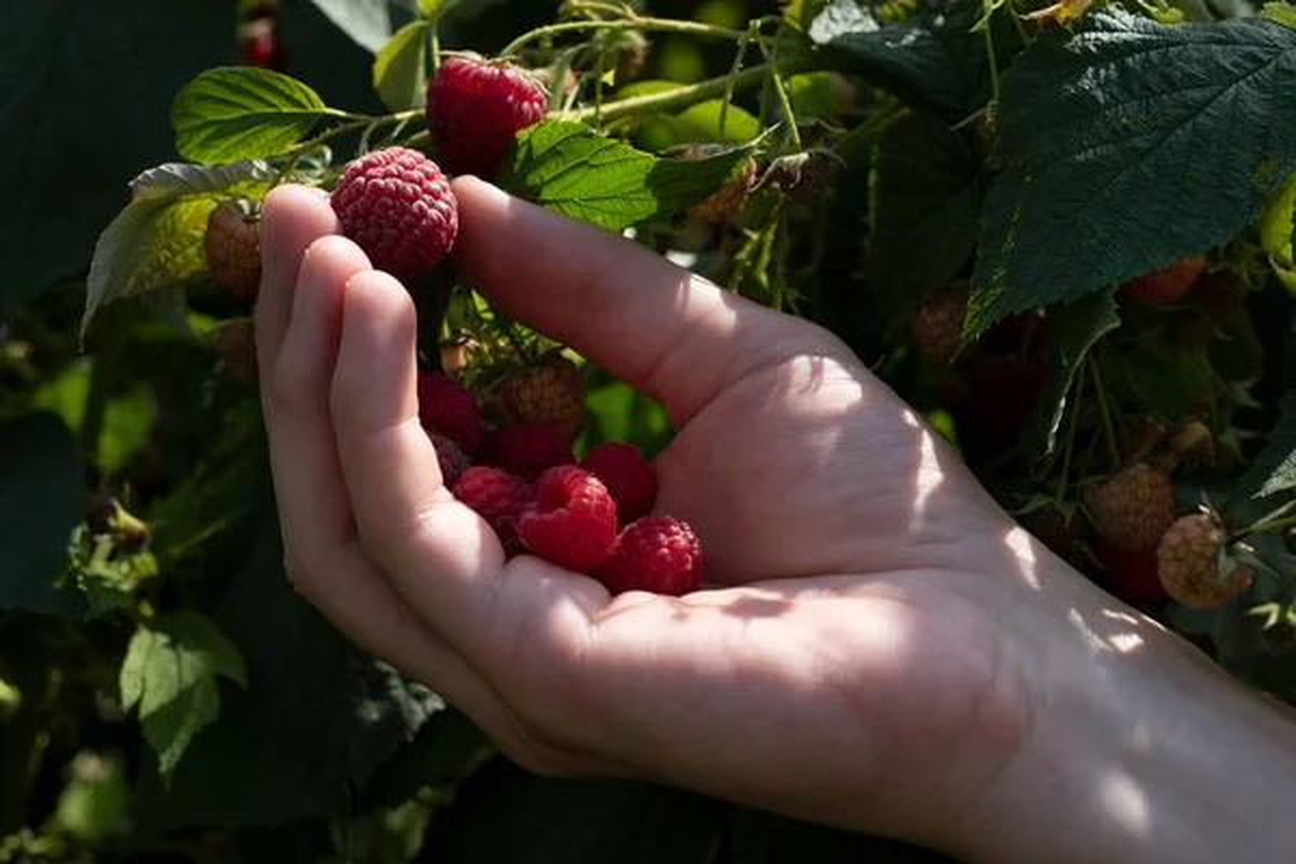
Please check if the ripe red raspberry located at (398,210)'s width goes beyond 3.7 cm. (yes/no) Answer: no
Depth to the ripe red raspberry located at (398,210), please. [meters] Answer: ~0.381 m
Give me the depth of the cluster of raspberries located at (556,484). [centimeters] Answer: ~38.4 cm
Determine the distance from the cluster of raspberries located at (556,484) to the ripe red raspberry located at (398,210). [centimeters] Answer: ~4.8 cm
